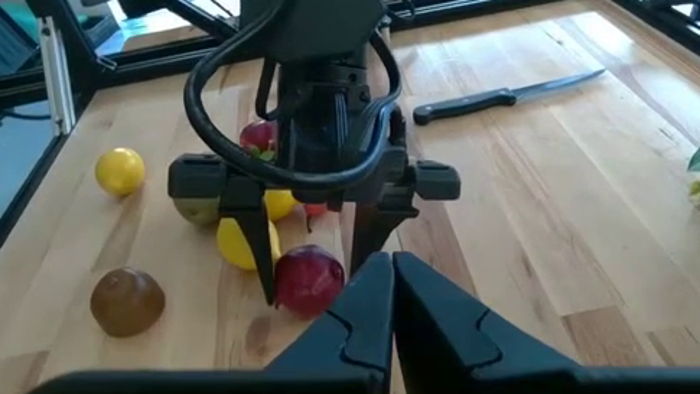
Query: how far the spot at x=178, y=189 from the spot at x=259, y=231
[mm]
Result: approx. 53 mm
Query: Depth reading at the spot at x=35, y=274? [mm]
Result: approx. 395 mm
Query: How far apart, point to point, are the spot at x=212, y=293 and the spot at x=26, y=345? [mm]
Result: approx. 139 mm
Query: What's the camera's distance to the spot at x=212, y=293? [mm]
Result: approx. 352 mm
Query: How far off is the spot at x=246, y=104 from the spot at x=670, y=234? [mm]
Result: approx. 440 mm
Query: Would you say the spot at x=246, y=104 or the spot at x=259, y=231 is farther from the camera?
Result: the spot at x=246, y=104
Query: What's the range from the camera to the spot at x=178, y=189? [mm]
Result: approx. 261 mm
